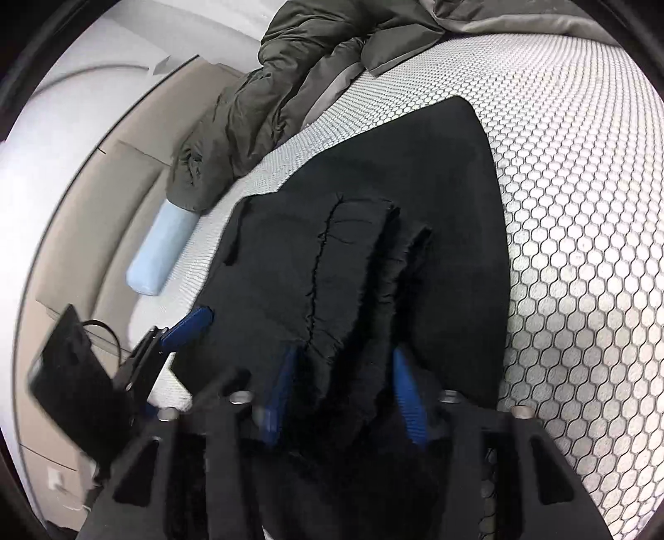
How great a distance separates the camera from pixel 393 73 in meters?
0.313

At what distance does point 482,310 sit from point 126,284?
1.156 m

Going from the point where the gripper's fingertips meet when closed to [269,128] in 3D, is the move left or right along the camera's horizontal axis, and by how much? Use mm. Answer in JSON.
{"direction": "left", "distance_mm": 163}

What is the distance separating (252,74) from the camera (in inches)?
21.43

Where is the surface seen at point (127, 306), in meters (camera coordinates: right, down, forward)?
(-0.869, 0.093, 0.765)

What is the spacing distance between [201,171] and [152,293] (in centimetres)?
41.6

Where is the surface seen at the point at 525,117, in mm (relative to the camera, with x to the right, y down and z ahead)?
(140, -125, 120)

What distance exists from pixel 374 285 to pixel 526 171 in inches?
4.63

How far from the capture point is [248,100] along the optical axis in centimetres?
44.4

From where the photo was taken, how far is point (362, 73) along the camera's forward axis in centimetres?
40.6

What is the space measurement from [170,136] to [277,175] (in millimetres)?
1020

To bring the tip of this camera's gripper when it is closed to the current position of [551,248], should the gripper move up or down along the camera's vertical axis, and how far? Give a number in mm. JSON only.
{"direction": "up", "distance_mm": 53}

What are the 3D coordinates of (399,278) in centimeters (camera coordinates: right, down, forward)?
(2.9, -0.2, 12.4)

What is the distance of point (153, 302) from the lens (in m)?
0.665

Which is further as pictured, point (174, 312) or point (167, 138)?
point (167, 138)

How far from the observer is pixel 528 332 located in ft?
0.280

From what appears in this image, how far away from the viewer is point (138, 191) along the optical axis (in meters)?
0.807

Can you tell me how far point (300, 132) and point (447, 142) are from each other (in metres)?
0.409

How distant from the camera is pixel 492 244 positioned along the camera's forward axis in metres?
0.107

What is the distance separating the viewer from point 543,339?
0.079 m

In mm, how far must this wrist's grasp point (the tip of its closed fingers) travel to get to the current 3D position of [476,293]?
74

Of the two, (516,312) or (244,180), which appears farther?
(244,180)

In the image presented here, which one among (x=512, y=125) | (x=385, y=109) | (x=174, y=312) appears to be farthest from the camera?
(x=174, y=312)

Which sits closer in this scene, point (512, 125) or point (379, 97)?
point (512, 125)

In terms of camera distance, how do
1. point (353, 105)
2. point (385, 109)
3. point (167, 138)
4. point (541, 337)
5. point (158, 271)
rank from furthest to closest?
point (167, 138) > point (158, 271) > point (353, 105) > point (385, 109) > point (541, 337)

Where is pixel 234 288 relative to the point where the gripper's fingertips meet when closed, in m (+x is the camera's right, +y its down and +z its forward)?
(-0.100, -0.031, 0.096)

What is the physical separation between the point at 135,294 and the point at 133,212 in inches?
14.11
